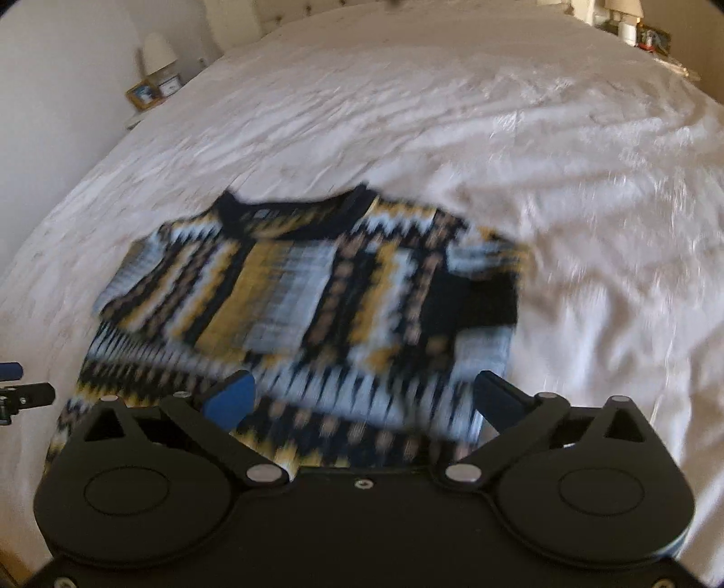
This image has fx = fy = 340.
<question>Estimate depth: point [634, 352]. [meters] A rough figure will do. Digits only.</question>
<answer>0.18</answer>
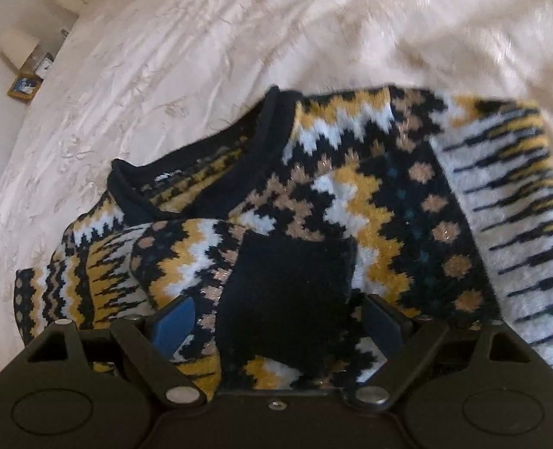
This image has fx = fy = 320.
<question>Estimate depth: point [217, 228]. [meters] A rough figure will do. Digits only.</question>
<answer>0.19</answer>
